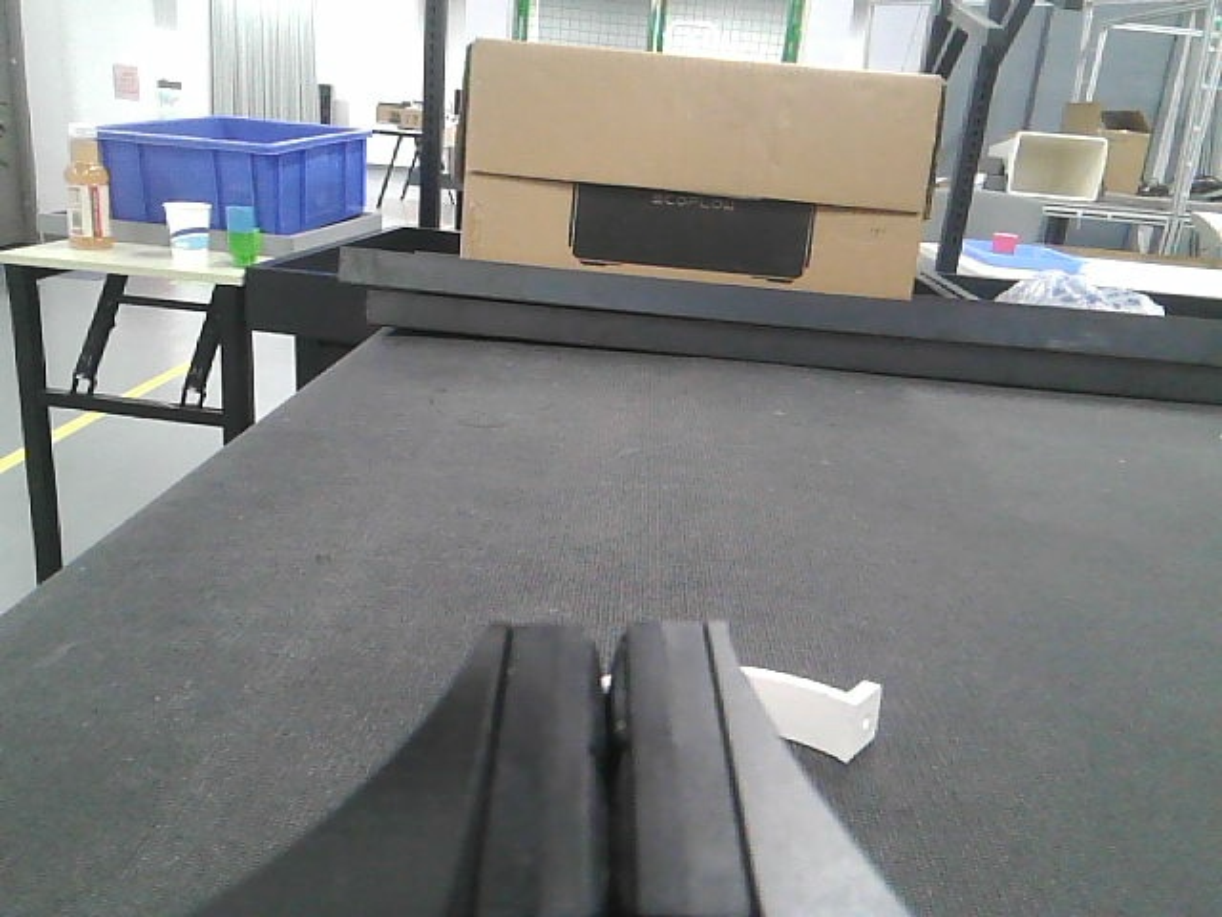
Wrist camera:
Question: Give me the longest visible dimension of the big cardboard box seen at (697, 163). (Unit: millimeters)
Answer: 469 mm.

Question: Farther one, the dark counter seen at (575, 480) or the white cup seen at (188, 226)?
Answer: The white cup.

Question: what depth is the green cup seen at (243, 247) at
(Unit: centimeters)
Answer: 140.0 cm.

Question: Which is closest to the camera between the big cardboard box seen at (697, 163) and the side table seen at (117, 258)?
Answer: The big cardboard box.

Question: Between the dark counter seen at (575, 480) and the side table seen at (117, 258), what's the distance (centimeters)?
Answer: 105.5 cm.

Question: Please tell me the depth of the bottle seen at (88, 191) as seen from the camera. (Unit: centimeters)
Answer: 139.8 cm.

